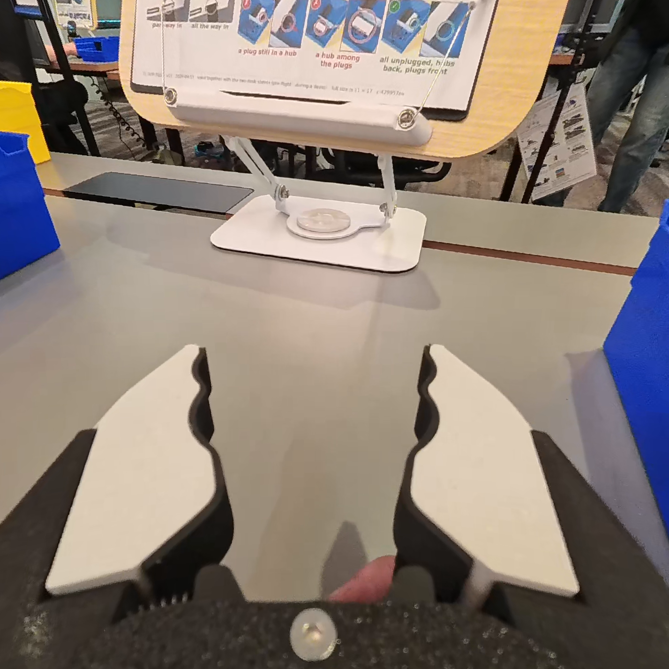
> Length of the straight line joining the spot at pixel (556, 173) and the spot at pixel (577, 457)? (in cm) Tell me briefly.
226.8 cm
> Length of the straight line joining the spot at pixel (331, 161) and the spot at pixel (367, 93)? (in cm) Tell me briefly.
156.8 cm
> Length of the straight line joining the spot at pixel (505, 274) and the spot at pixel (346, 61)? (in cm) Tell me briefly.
22.7 cm
